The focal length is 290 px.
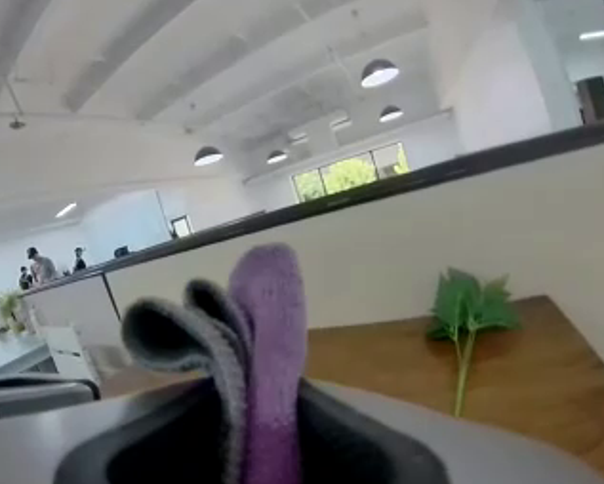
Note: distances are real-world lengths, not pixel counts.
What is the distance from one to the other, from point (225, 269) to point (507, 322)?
61.4 centimetres

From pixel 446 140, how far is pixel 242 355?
19.567 feet

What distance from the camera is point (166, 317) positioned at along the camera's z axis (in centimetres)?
9.2

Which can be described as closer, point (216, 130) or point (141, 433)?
point (141, 433)

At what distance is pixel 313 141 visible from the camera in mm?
5810

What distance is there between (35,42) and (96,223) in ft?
11.60

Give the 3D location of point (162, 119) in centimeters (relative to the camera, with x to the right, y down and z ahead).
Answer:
(-248.5, -225.2, 456.5)

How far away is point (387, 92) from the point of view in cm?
516.2

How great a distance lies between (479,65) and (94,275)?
14.495ft

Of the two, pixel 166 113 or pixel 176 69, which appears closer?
pixel 176 69

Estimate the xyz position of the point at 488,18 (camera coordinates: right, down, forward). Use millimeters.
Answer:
(1967, -2227, 2238)

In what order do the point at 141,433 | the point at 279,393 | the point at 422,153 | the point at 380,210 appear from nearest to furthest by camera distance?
the point at 141,433
the point at 279,393
the point at 380,210
the point at 422,153

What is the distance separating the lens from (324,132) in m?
5.73

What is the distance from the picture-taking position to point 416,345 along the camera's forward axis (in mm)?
484

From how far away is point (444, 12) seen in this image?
2.99m

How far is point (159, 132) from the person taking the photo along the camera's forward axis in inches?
188.85

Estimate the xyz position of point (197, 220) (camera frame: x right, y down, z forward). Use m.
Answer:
(-1.999, -0.419, 5.228)

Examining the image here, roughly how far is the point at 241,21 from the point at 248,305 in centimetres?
424.6

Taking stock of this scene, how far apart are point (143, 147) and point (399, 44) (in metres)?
4.76

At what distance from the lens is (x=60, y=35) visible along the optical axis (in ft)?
6.72

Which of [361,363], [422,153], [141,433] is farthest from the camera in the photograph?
[422,153]

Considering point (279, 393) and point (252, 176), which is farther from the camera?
point (252, 176)

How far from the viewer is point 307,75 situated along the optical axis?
172.94 inches
